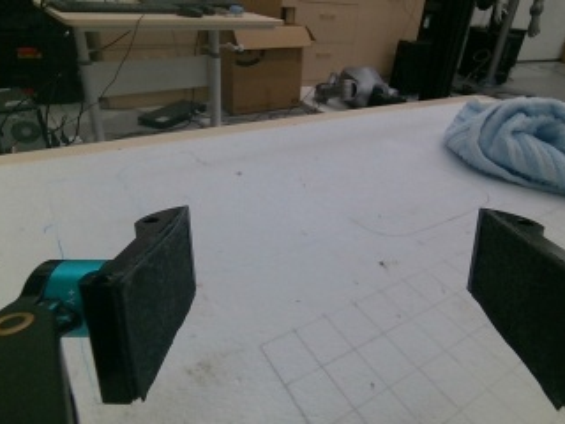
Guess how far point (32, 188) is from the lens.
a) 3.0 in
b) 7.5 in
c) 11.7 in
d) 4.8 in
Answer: c
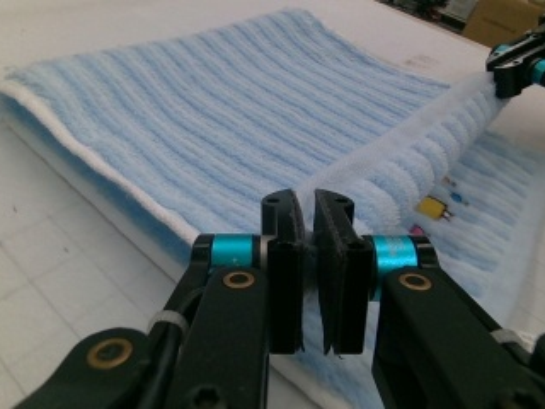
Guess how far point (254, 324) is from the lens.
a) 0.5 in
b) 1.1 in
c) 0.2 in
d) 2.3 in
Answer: d
